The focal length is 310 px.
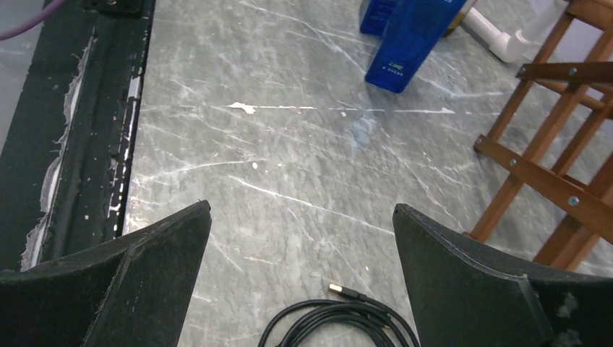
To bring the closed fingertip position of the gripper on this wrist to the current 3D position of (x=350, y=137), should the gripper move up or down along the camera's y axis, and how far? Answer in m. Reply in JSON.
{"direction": "up", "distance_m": 0.064}

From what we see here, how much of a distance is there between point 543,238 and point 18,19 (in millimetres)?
722

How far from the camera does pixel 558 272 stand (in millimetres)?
71

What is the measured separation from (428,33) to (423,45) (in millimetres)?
16

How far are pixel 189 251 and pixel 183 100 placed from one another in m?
0.31

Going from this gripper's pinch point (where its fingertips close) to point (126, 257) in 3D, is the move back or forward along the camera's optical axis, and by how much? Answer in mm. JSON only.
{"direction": "back", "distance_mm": 64}

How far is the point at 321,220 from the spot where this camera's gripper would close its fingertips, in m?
0.21

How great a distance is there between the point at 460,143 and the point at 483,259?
0.41m

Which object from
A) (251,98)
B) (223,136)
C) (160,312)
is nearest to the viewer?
(160,312)

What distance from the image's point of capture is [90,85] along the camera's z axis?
14.52 inches

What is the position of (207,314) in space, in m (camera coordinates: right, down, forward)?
(-0.099, 0.135, 0.295)

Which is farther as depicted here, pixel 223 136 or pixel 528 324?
pixel 223 136

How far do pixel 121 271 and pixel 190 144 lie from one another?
30.3cm

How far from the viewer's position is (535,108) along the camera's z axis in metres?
0.51

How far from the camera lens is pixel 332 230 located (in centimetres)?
35.4

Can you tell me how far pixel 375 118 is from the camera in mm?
434

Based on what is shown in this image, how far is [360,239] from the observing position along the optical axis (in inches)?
14.00

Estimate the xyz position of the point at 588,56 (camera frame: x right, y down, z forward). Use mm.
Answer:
(275, -114, 309)

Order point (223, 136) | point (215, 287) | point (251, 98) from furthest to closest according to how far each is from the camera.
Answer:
point (251, 98)
point (223, 136)
point (215, 287)

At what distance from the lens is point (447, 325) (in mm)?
89

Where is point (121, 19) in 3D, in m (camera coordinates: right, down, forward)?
(-0.258, -0.205, 0.419)

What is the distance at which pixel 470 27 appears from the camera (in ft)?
1.82

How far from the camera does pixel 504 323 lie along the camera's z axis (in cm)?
6.3

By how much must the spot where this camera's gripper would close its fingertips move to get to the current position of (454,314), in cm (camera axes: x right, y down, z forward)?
(4.5, 2.0, -6.4)

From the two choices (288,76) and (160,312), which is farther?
(288,76)

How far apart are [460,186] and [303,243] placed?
22.6cm

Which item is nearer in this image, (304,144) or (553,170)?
(304,144)
